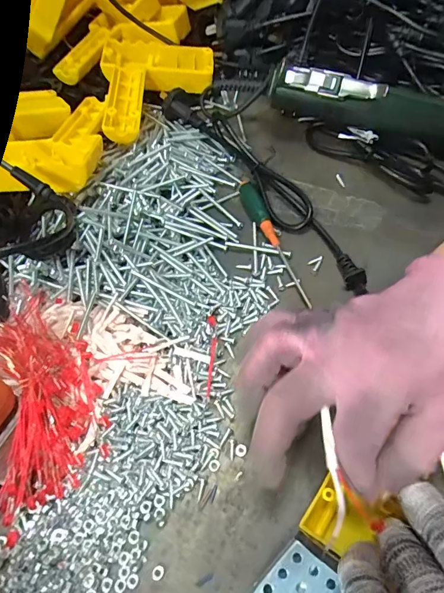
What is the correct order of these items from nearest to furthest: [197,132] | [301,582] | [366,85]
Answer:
[301,582] < [366,85] < [197,132]

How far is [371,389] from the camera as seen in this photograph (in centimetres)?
19.3

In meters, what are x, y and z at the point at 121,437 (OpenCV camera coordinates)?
(-0.068, 0.096, 0.279)

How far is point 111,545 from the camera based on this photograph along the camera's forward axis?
0.251 meters

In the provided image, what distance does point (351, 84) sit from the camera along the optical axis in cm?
37.3

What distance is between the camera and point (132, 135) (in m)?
0.384

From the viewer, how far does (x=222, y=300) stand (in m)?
0.330

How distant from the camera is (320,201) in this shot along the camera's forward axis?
1.264 ft

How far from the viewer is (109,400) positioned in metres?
0.283

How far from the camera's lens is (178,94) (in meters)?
0.431

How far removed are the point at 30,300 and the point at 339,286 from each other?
25.3 centimetres

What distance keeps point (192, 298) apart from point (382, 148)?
23.6 centimetres

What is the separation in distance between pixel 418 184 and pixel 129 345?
297mm

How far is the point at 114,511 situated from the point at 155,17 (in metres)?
0.509

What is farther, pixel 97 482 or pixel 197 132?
pixel 197 132

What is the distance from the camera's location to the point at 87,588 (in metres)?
0.240

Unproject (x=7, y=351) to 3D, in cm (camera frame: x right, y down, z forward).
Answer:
(-15.2, 3.9, 28.9)

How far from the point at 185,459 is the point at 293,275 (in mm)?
166

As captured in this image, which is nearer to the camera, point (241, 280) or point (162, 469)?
point (162, 469)

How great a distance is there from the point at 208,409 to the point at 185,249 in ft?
0.448

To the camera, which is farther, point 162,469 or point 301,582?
point 162,469

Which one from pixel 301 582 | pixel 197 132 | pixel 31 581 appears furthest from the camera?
pixel 197 132

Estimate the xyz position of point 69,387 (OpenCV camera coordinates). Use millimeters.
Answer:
(-107, 64, 287)
